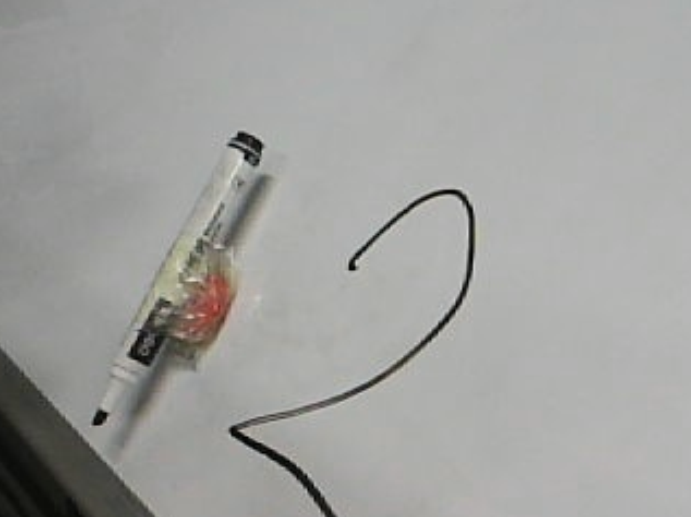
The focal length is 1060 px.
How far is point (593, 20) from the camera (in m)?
0.396
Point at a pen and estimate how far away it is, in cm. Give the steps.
Pixel: (182, 308)
Opposite edges: (157, 271), (227, 308)
Size in pixels = sqrt((227 - 157)^2 + (308 - 271)^2) = 79 px
True size: about 3.2 cm
Depth = focal length * true size / size in pixels = 1060 * 3.2 / 79 = 42.9 cm
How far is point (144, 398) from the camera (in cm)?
45.9
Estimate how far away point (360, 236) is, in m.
0.421
